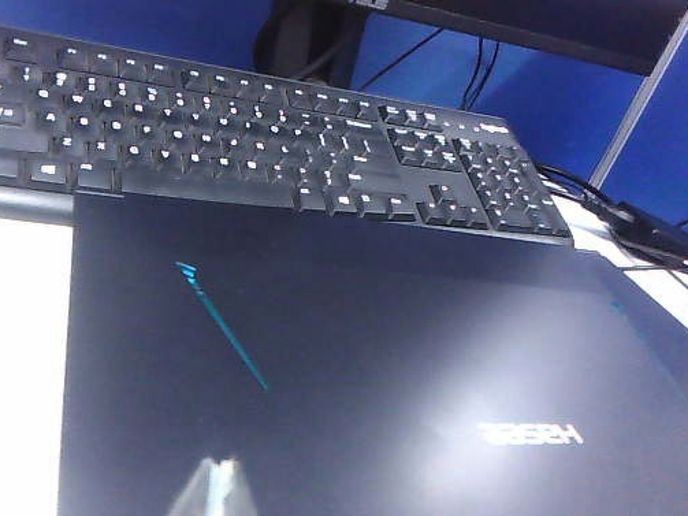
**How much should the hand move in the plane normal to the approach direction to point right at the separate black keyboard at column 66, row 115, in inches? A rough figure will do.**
5 in left / 2 in down

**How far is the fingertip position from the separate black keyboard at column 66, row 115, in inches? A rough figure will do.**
approximately 12 in

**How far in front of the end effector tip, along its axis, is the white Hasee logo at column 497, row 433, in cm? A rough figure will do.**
approximately 11 cm

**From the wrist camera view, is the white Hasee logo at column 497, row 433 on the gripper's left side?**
no

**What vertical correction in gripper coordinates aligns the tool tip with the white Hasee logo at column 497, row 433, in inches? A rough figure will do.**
5 in down

